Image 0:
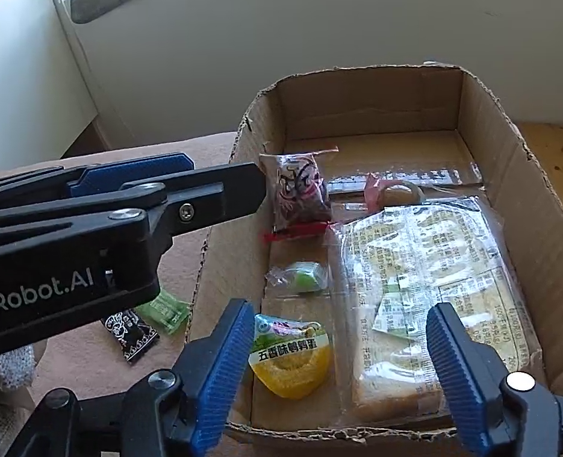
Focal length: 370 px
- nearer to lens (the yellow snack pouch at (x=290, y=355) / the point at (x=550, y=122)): the yellow snack pouch at (x=290, y=355)
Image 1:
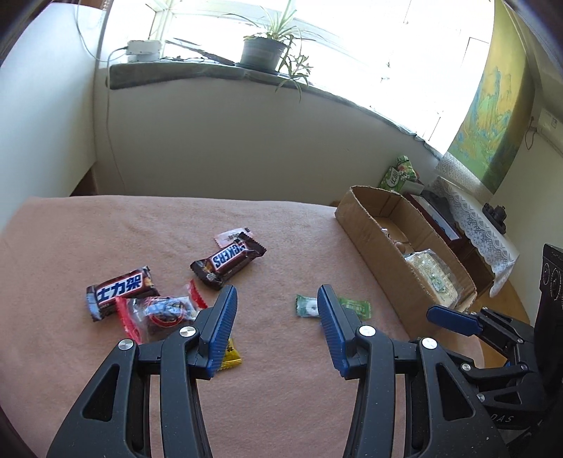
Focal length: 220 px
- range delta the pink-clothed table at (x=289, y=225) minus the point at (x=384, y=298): 56 millimeters
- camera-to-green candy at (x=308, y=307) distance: 223 millimeters
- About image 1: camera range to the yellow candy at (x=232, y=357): 161 millimeters
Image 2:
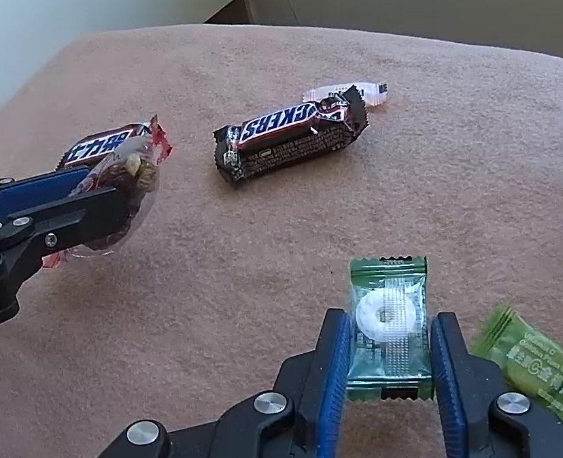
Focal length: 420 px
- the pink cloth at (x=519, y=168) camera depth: 167 millimeters
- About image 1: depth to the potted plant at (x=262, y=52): 467 millimeters
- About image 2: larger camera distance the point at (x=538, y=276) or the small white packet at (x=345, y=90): the small white packet at (x=345, y=90)
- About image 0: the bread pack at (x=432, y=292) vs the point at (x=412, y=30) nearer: the bread pack at (x=432, y=292)
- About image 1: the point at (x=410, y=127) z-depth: 1563 millimeters
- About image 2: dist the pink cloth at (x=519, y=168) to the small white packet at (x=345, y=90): 104 millimeters
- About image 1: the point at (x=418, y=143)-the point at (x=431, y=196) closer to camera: the point at (x=418, y=143)
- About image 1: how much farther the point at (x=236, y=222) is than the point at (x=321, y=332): 85 millimeters
